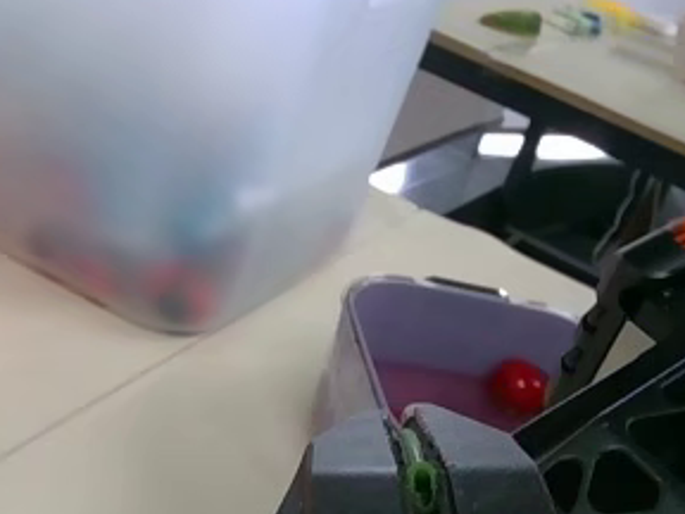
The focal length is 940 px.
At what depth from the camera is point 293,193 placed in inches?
19.75

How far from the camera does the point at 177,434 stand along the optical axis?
0.423m

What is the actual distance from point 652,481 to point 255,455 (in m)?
0.335

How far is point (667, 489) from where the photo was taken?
10.5 centimetres

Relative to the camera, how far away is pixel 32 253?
489 mm

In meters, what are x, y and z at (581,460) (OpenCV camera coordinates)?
(0.025, 0.022, 0.099)

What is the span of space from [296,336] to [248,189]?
10.1 centimetres

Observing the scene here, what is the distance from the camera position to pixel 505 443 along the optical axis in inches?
3.14

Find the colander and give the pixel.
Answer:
(374, 334)

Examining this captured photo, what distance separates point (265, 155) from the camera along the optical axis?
460mm

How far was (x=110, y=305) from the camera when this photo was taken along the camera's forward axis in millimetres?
485

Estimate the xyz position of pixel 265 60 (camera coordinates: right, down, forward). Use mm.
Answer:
(-35, -85, 428)

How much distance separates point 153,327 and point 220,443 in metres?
0.089

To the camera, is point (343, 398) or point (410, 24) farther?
point (410, 24)

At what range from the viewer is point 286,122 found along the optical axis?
45.9 centimetres
